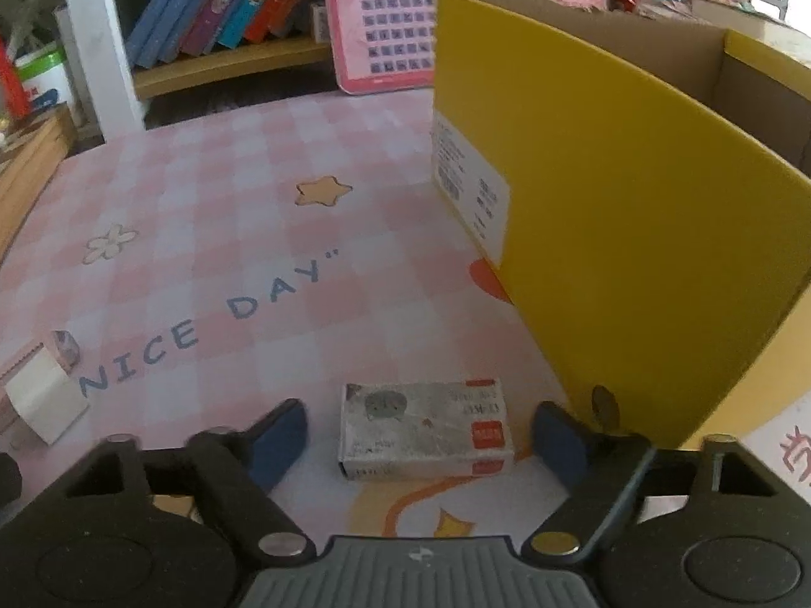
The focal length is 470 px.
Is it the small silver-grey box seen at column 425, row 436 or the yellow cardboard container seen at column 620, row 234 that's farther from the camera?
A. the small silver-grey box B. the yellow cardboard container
A. the small silver-grey box
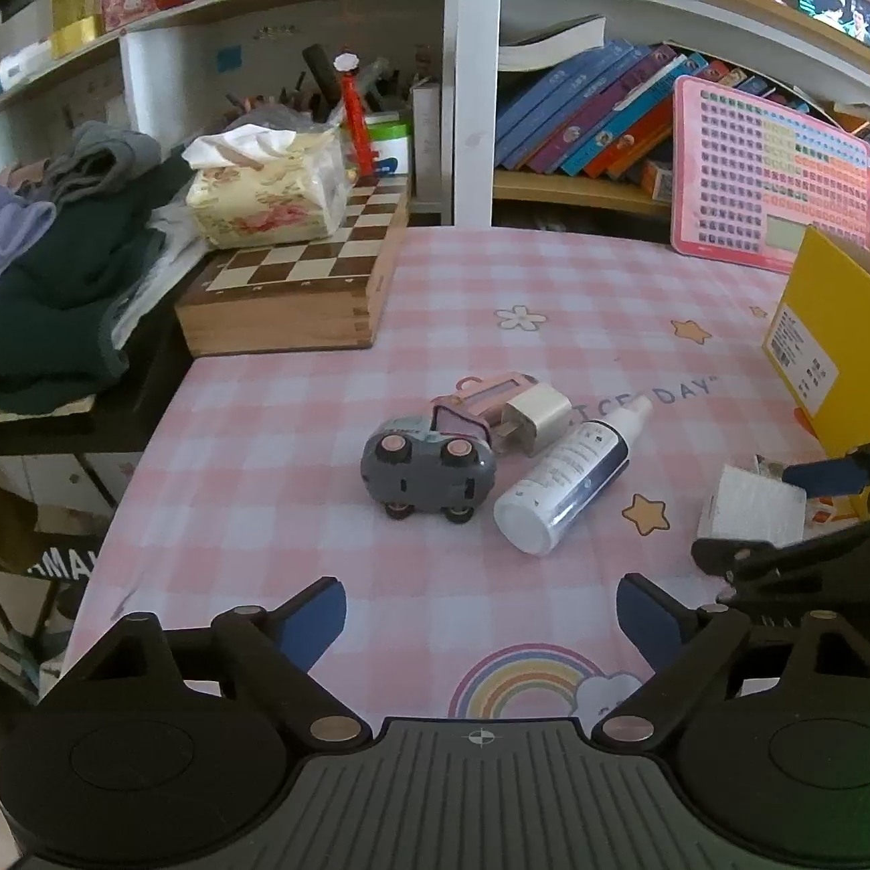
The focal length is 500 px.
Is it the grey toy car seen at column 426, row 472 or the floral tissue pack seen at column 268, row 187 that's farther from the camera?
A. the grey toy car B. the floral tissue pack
B. the floral tissue pack
